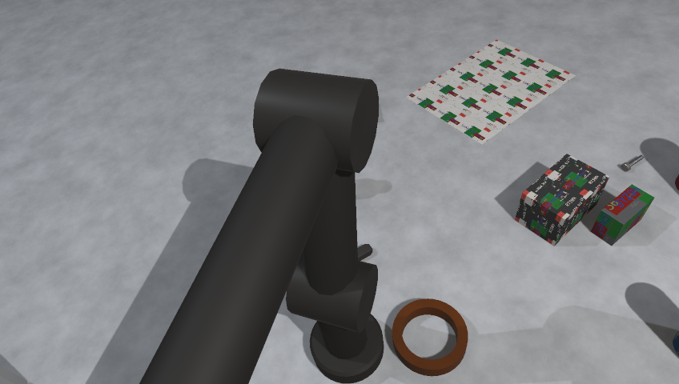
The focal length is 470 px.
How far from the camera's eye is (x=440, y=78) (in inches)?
41.57

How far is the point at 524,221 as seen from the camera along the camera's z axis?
2.520 ft

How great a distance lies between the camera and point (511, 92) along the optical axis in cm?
99.7

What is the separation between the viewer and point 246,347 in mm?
284

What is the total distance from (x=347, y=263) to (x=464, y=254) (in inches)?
13.05

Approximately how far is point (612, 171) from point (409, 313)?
0.46 meters

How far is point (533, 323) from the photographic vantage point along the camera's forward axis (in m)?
0.67

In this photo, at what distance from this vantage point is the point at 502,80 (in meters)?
1.03

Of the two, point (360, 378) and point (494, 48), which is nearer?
point (360, 378)

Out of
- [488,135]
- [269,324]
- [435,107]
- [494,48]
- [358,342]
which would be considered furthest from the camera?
[494,48]

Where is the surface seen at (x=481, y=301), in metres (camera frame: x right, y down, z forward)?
(0.211, 0.162, 0.701)

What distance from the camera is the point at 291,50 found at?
1.20m

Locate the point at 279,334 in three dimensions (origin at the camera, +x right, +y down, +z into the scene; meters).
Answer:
(-0.090, 0.212, 0.703)

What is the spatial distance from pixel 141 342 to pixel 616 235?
0.74m

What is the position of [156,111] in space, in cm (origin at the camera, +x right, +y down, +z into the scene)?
(-42.3, -18.6, 109.5)

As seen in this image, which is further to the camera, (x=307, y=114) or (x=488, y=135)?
(x=488, y=135)

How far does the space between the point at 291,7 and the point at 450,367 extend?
1077mm

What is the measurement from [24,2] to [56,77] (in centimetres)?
55.4

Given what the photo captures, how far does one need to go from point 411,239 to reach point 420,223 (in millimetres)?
37

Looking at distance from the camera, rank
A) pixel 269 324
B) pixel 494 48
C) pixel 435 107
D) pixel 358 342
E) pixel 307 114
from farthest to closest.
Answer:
1. pixel 494 48
2. pixel 435 107
3. pixel 358 342
4. pixel 307 114
5. pixel 269 324

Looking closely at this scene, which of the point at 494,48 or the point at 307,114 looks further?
the point at 494,48

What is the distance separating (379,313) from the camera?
2.321 ft

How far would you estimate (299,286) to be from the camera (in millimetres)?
520
